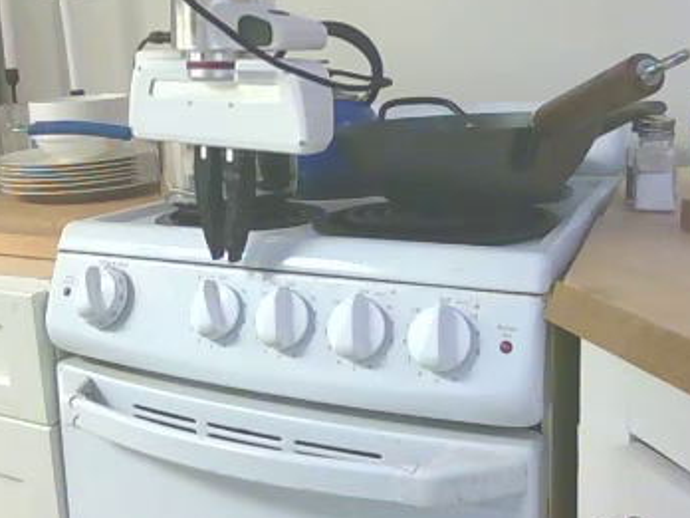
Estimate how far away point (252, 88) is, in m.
0.62
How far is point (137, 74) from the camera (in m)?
0.69
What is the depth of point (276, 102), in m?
0.61
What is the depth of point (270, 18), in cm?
59.6
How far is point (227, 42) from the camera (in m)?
0.61
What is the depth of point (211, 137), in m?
0.65
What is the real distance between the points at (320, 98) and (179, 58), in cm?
13.8
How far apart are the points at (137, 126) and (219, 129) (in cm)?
9.6
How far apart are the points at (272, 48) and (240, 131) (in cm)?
7.9
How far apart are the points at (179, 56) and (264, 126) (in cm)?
10.7
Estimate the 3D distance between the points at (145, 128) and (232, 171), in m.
0.10
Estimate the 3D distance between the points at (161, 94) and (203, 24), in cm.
9.4
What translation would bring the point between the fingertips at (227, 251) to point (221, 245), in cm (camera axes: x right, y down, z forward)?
-0.4, -0.6, -1.2
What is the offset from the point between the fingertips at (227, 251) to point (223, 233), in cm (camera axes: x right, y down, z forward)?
-0.2, -1.7, -1.5
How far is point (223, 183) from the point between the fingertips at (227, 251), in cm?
6.2
